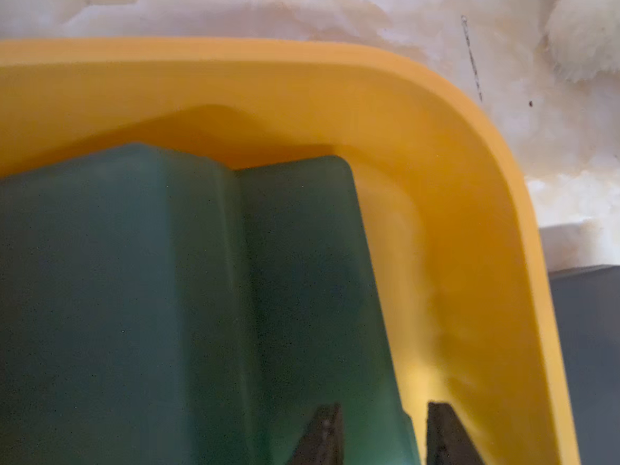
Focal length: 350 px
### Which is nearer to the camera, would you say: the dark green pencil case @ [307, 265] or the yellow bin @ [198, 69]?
The yellow bin

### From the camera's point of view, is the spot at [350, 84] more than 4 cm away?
Yep

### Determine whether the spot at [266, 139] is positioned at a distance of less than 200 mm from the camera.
Yep

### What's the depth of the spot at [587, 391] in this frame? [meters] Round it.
Approximately 0.12 m

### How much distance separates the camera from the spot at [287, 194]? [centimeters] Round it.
Approximately 12 cm

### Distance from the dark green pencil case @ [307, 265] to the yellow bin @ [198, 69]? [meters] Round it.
Approximately 0.06 m

